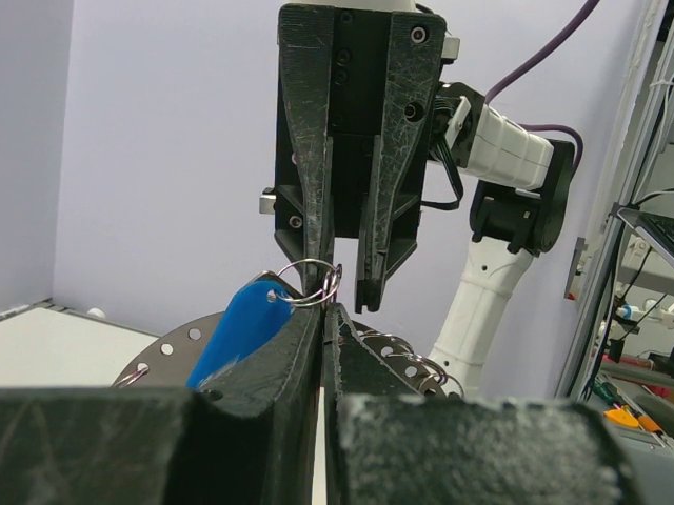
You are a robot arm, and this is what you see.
Camera distance of the spot at pixel x=522, y=453?
(a) 3.0 cm
(b) 6.0 cm
(c) 1.5 cm
a
Give an estimate of the distance between the spot at pixel x=260, y=369 and the spot at pixel x=633, y=85.
(a) 44.1 cm
(b) 89.0 cm
(c) 31.1 cm
(d) 62.7 cm
b
What's the spatial distance between the spot at pixel x=451, y=255 and the spot at pixel x=375, y=268?
(a) 149.1 cm
(b) 68.4 cm
b
For this image, determine the depth of the spot at pixel x=191, y=119.
(a) 85.4 cm
(b) 39.6 cm
(c) 18.3 cm
a
What distance is the spot at pixel x=260, y=369 from the camera at?
(a) 8.7 cm
(b) 6.0 cm
a
For this photo, is the spot at pixel x=341, y=321 or the spot at pixel x=451, y=255 closer to the camera?
(a) the spot at pixel x=341, y=321
(b) the spot at pixel x=451, y=255
a
How far does the spot at pixel x=375, y=268 lie from the point of view of this shot?
(a) 16.1 cm
(b) 4.5 cm
(c) 2.3 cm
(d) 8.5 cm
a
What depth does the camera see the spot at pixel x=633, y=85 at?
(a) 111.1 cm
(b) 34.4 cm
(c) 50.9 cm
(d) 75.2 cm
d
